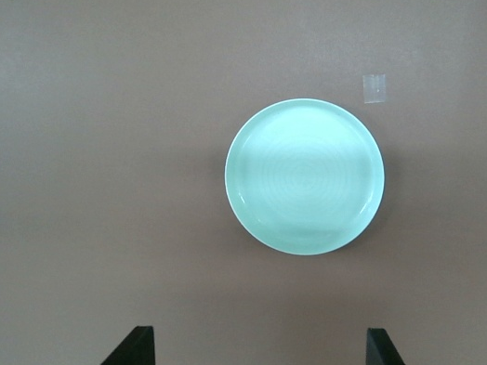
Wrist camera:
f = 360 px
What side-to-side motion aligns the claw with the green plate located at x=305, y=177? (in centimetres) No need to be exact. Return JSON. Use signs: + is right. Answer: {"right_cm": 3}
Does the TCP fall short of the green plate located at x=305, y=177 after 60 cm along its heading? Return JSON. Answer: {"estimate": false}
